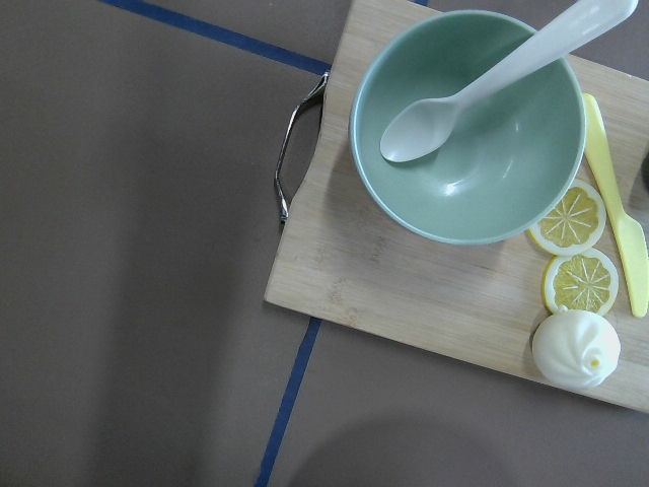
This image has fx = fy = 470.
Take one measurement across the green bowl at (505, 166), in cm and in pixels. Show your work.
Real size ≈ 13.5 cm
Edge pixels: (386, 47), (549, 210)
Size in the image = √((549 - 386)² + (210 - 47)²) = 231 px
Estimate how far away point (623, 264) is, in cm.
35.7
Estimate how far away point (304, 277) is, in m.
0.350
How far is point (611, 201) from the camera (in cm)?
35.2
